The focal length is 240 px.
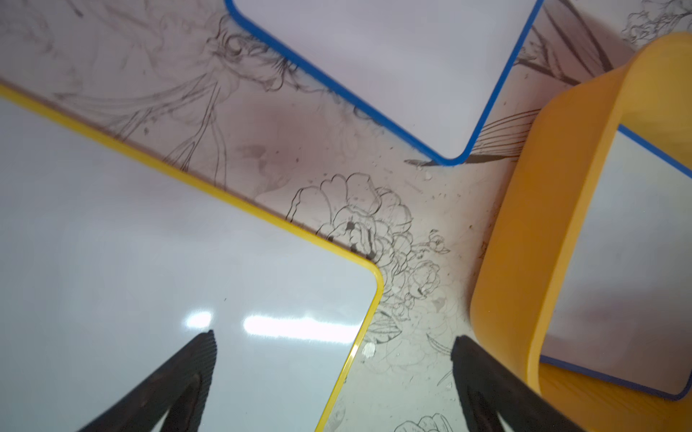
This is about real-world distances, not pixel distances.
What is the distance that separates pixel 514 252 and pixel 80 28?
31.5 cm

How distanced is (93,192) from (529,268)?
0.934ft

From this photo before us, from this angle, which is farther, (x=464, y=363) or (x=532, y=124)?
(x=532, y=124)

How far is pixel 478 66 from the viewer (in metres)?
0.199

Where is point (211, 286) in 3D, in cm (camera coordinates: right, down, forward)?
(-8.7, 5.0, 17.1)

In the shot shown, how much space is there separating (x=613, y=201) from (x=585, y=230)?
4.2 cm

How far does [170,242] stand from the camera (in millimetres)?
164

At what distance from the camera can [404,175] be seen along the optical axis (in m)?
0.195

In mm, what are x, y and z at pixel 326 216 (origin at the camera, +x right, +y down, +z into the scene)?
(-6, 3, 184)

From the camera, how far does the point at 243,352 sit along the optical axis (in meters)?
0.179

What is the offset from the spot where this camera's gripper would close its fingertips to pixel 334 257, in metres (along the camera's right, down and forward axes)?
(0.000, -0.017, 0.089)

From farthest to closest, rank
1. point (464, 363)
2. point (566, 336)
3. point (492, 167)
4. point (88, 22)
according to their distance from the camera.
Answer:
point (566, 336) > point (492, 167) > point (88, 22) > point (464, 363)

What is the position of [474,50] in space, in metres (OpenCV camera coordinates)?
(0.114, -0.123, 0.197)

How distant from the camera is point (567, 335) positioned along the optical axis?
24.2cm

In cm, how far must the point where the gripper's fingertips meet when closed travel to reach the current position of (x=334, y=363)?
11.8

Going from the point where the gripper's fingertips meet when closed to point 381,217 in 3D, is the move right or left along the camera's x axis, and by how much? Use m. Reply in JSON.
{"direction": "right", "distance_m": 0.037}

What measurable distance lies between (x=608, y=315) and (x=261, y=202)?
0.361 m

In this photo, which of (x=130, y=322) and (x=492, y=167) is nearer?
(x=130, y=322)

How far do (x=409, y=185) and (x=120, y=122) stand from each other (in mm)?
203

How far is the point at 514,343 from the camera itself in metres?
0.155

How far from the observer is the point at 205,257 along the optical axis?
16.9 centimetres

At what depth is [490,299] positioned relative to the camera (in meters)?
0.185

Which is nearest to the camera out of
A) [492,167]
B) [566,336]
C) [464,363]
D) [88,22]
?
[464,363]

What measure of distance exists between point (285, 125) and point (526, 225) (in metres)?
0.186

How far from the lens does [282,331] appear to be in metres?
0.184

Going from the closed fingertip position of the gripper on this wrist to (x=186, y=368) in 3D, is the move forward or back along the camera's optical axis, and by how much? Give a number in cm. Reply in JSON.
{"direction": "back", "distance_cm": 1.7}

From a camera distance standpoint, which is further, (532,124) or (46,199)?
(532,124)
